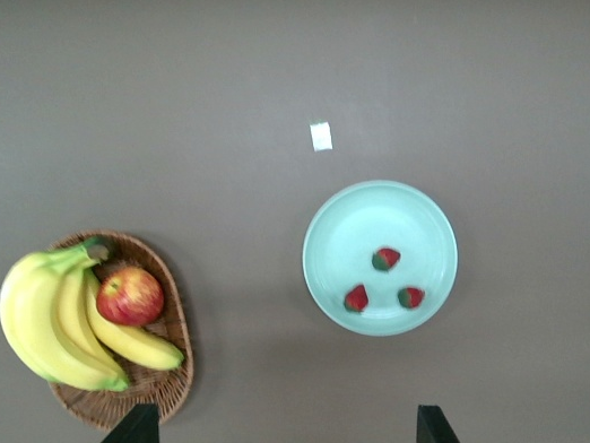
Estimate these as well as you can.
measured depth of the plate near (374,215):
57 cm
measured depth of the red strawberry near (356,300):
56 cm
object width the plate near (374,215):
20 cm
dist the plate near (374,215) to the red strawberry near (356,300):
11 cm
